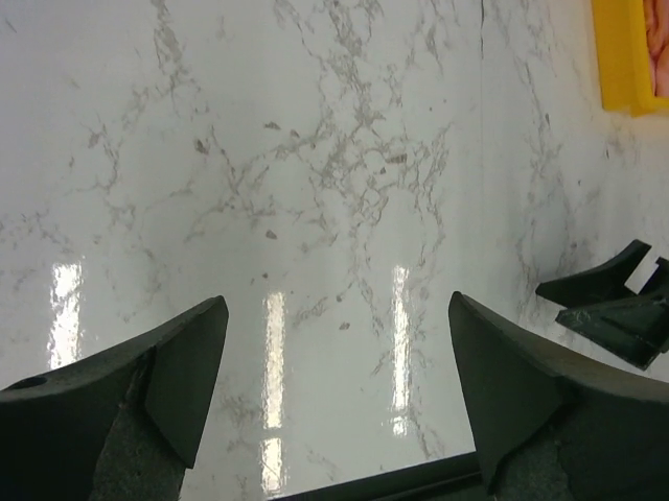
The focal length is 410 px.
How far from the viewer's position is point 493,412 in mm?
105

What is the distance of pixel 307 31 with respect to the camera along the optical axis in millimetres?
360

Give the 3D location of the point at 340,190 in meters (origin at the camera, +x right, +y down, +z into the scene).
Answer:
(0.000, -0.056, 0.369)

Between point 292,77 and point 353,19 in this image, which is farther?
point 353,19

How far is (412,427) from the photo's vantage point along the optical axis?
0.397 m

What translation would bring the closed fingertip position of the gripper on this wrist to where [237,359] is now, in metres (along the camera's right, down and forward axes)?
(-0.079, 0.066, 0.174)

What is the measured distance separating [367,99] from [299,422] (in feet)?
0.973

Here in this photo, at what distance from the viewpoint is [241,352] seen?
0.325 metres

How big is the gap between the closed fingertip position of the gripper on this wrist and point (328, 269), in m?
0.212

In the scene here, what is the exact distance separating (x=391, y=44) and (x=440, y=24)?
0.239ft

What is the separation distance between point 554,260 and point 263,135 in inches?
14.91

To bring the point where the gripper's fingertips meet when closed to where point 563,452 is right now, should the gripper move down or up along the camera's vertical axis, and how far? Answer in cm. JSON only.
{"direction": "down", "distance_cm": 1.7}

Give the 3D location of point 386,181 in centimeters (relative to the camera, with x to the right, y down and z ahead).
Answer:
(4.4, -6.8, 39.1)

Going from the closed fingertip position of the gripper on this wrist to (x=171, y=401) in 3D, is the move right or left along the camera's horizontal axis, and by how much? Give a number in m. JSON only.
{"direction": "left", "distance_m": 0.040}

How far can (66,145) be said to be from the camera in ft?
0.902

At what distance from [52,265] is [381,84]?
31.2 cm

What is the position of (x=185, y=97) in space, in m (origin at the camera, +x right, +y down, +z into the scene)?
(-0.118, -0.118, 0.311)

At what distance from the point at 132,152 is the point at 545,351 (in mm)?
296

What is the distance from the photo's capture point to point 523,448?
0.089m

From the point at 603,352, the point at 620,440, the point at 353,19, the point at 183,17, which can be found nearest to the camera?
the point at 620,440

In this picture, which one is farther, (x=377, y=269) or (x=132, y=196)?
(x=377, y=269)

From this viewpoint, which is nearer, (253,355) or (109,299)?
(109,299)

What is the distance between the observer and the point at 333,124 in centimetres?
36.8

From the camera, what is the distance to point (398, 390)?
0.390m

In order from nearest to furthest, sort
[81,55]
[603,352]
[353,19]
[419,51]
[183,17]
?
[81,55]
[183,17]
[353,19]
[419,51]
[603,352]

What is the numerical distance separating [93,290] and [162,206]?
75 mm

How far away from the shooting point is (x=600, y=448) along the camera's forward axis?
63 millimetres
